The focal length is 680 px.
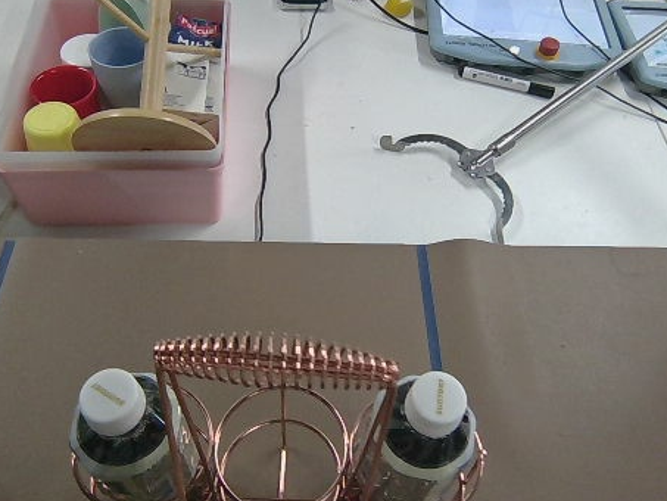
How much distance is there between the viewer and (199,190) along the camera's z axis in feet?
2.52

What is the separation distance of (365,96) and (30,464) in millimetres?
644

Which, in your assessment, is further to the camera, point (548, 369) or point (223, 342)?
point (548, 369)

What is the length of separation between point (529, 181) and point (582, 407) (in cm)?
37.9

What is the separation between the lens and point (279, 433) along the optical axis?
567 mm

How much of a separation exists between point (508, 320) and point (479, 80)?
0.48 meters

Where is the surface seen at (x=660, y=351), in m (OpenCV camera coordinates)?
(0.304, 0.094, 0.634)

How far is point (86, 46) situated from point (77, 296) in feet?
1.21

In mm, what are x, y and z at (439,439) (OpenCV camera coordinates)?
(57, 102, 373)

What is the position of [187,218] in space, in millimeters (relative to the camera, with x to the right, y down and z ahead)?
(-171, -37, 808)

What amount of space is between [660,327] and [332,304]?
314 millimetres

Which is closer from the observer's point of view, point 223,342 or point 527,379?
point 223,342

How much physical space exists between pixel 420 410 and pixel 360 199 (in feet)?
1.72

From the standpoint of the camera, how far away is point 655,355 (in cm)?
63.0

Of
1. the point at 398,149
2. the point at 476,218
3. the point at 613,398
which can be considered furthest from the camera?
the point at 398,149

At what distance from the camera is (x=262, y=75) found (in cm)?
98.5

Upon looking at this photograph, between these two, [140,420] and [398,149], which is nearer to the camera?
[140,420]

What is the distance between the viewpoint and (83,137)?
70.5 cm

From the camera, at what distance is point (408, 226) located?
839 millimetres

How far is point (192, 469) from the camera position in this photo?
426 mm

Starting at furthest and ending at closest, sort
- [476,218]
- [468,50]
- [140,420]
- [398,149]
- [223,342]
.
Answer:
[468,50] → [398,149] → [476,218] → [140,420] → [223,342]

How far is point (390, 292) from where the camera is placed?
65.4 cm

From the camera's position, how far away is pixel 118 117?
26.72 inches
